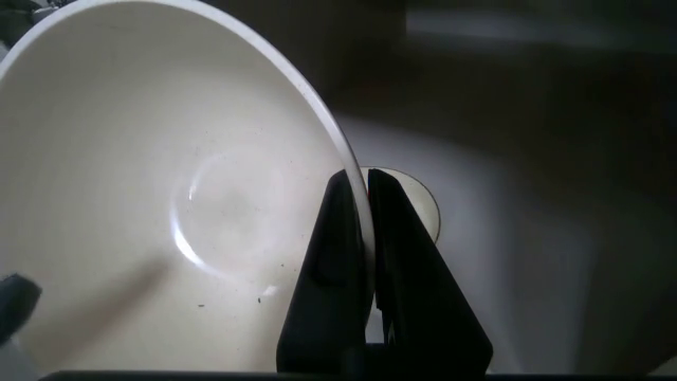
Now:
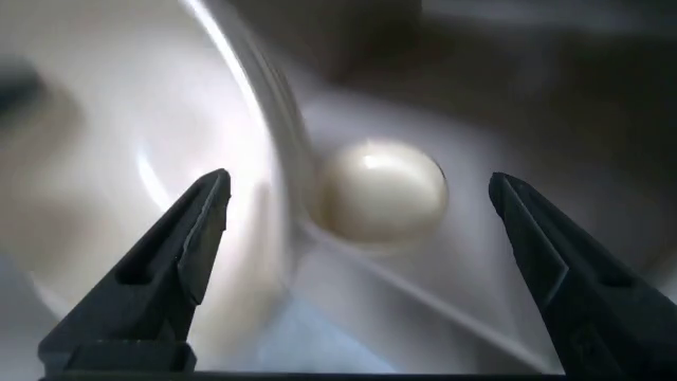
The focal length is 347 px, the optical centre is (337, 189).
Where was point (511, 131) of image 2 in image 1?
[503, 151]
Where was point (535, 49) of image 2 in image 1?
[522, 65]
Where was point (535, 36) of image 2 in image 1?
[521, 52]
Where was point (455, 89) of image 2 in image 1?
[443, 109]
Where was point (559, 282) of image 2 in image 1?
on the gripper
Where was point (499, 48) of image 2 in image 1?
[485, 65]
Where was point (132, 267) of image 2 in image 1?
on the gripper
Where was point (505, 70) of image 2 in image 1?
[492, 88]
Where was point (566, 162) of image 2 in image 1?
[562, 182]
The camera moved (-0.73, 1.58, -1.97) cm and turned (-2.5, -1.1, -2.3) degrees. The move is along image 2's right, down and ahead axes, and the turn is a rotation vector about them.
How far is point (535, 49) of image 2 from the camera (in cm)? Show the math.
In image 1: (522, 65)
Lens distortion: small
Without the rotation = (522, 65) rotated by (2.5, 1.1, 2.3) degrees = (539, 54)
Parallax in y = 54 - 49 = 5 px, too small to triangulate
Estimated depth ≈ 46.5 cm
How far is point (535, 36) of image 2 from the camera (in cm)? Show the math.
In image 1: (521, 52)
Lens distortion: small
Without the rotation = (521, 52) rotated by (2.5, 1.1, 2.3) degrees = (539, 41)
Parallax in y = 41 - 36 = 5 px, too small to triangulate
Estimated depth ≈ 48.0 cm
